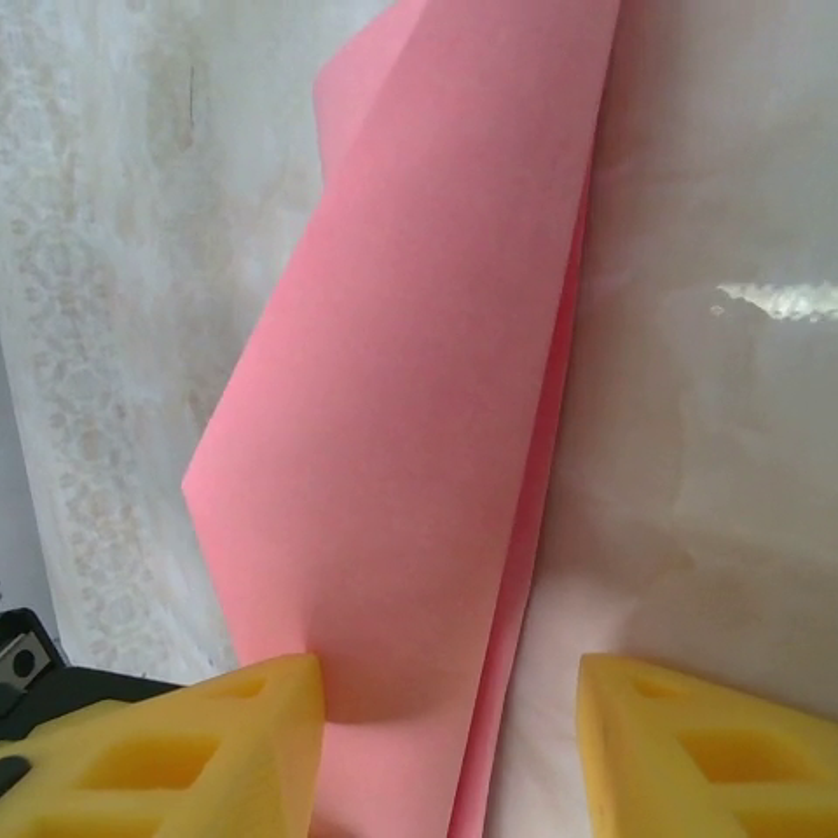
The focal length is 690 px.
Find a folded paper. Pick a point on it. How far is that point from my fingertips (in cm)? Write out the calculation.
Where the fingertips would meet: pixel (452, 685), depth ≈ 9.3 cm
Folded paper: pixel (412, 437), depth ≈ 8.9 cm
Forward = object depth − fingertip depth = 8.9 − 9.3 = -0.4 cm
Right of the fingertips ≈ -0.5 cm
Down from the fingertips ≈ -3.4 cm
Distance = √(forward² + right² + down²) = √((-0.4)² + (-0.5)² + (-3.4)²) = 3.5 cm
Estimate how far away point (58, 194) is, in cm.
29.8
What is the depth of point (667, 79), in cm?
7.3
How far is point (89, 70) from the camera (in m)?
0.229
